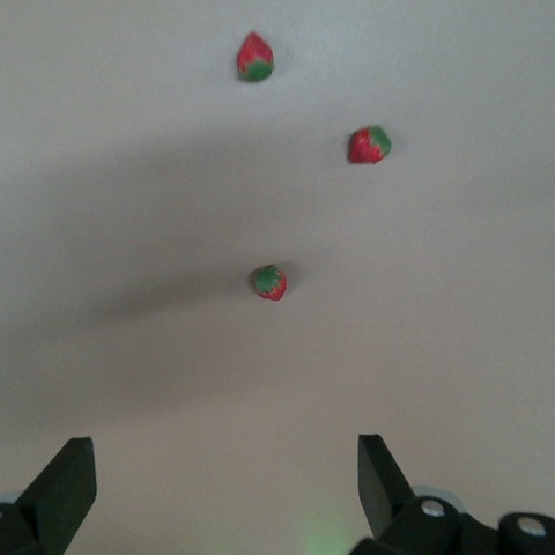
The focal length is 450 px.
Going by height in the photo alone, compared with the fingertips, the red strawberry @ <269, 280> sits higher.
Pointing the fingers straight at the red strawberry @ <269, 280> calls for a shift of 2.7 cm to the right and 2.8 cm up.
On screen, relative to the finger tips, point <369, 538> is lower.
